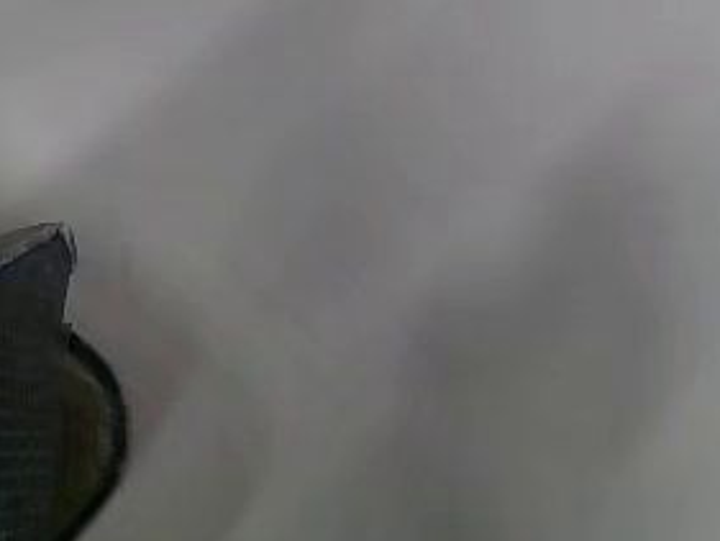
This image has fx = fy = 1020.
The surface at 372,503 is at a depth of 14 centimeters.
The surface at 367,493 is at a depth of 14 centimeters.
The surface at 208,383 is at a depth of 14 centimeters.
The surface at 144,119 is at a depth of 15 centimeters.
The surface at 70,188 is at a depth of 15 centimeters.
